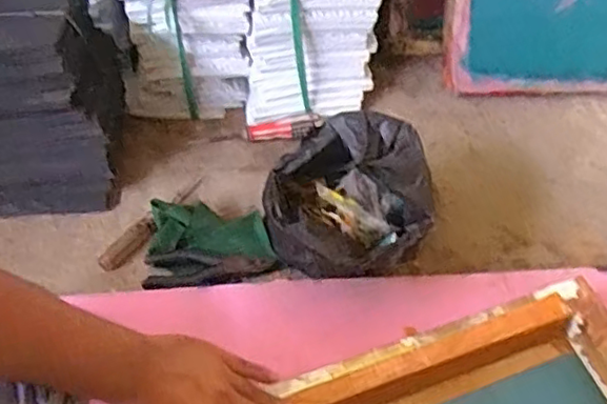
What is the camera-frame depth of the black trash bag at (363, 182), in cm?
71.1
